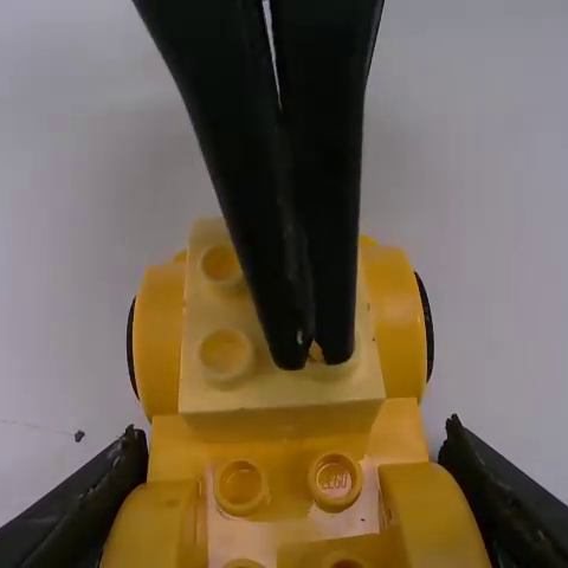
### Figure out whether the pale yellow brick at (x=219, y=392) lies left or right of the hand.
Left.

